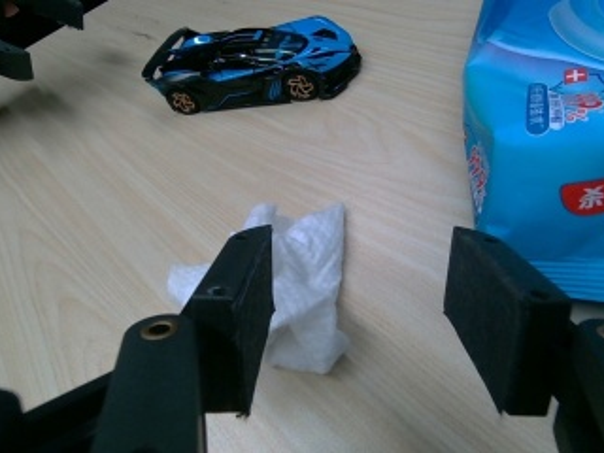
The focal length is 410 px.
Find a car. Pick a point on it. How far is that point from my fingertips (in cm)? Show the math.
Where the fingertips would meet: at (352, 250), depth: about 11.2 cm
Car: at (291, 61), depth: about 26.4 cm
Ahead = object depth - fingertip depth = 26.4 - 11.2 = 15.2 cm
Right of the fingertips: about -2.7 cm
Down from the fingertips: about -11.3 cm
Distance = sqrt(ahead^2 + right^2 + down^2) = sqrt(15.2^2 + (-2.7)^2 + (-11.3)^2) = 19.1 cm
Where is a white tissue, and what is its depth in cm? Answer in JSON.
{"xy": [304, 346], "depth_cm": 15.7}
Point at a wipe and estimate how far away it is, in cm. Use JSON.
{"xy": [595, 127], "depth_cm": 11.2}
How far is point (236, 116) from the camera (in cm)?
28.2
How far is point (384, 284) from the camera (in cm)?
17.0
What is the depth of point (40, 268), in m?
0.235
